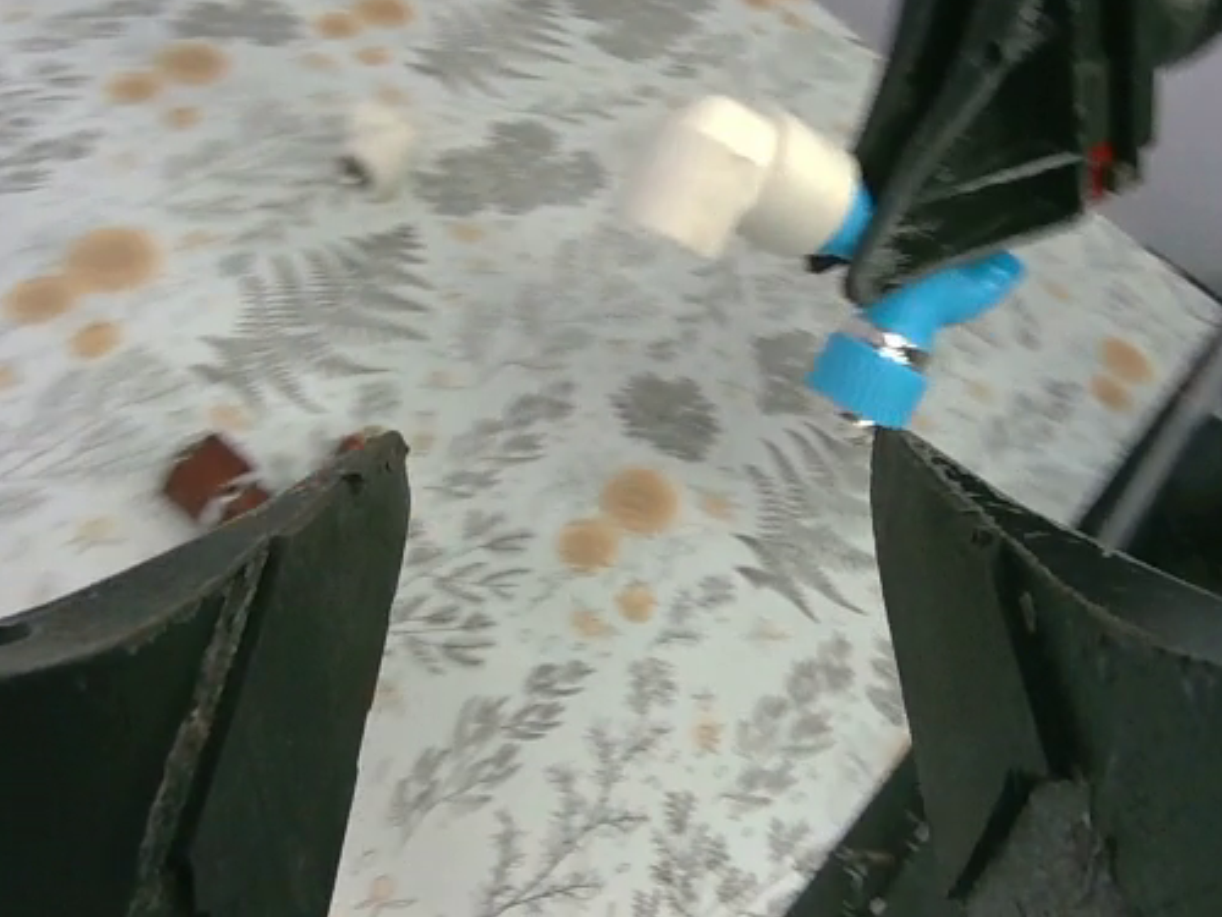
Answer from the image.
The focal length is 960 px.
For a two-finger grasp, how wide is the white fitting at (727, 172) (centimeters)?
Looks like 5.9 centimeters.

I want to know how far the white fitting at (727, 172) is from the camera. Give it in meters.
0.258 meters.

